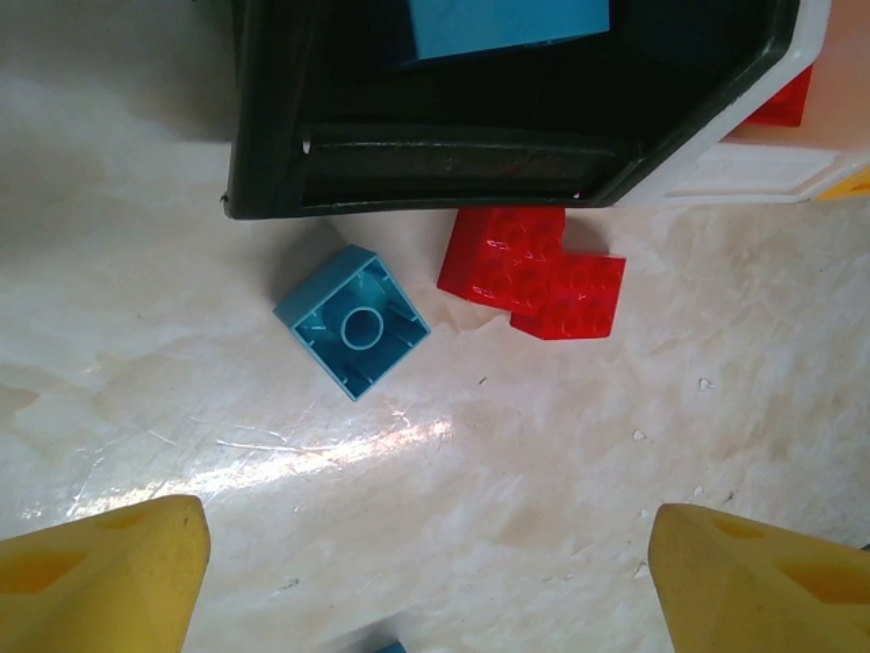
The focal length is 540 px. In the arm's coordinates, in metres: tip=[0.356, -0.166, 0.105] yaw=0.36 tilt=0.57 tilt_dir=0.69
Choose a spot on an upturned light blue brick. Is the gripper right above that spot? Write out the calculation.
Upturned light blue brick: at (355, 323)
Spot straight below the gripper: (281, 371)
Offset right in the picture ≈ 0.018 m
Offset up in the picture ≈ 0.017 m
Picture right, in the arm's axes = (cos(yaw), sin(yaw)) = (cos(0.36), sin(0.36)) = (0.936, 0.352)
Picture up, in the arm's axes = (-sin(yaw), cos(yaw)) = (-0.352, 0.936)
Move = offset right * picture right + offset up * picture up = 0.018 * (0.936, 0.352) + 0.017 * (-0.352, 0.936) = (0.011, 0.022) m
New position = tip + move = (0.356, -0.166) + (0.011, 0.022) = (0.367, -0.144) m
Distance to move = sqrt(0.011^2 + 0.022^2) = 0.025 m
Lined up (within 0.02 m)? 0.025 >= 0.02, so no
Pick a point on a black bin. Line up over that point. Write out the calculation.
Black bin: at (273, 136)
Spot straight below the gripper: (281, 371)
Offset right in the picture ≈ -0.011 m
Offset up in the picture ≈ 0.066 m
Picture right, in the arm's axes = (cos(yaw), sin(yaw)) = (cos(0.36), sin(0.36)) = (0.936, 0.352)
Picture up, in the arm's axes = (-sin(yaw), cos(yaw)) = (-0.352, 0.936)
Move = offset right * picture right + offset up * picture up = -0.011 * (0.936, 0.352) + 0.066 * (-0.352, 0.936) = (-0.034, 0.058) m
New position = tip + move = (0.356, -0.166) + (-0.034, 0.058) = (0.322, -0.108) m
Distance to move = sqrt((-0.034)^2 + 0.058^2) = 0.067 m
Lined up before moving (within 0.02 m)? 0.067 >= 0.02, so no
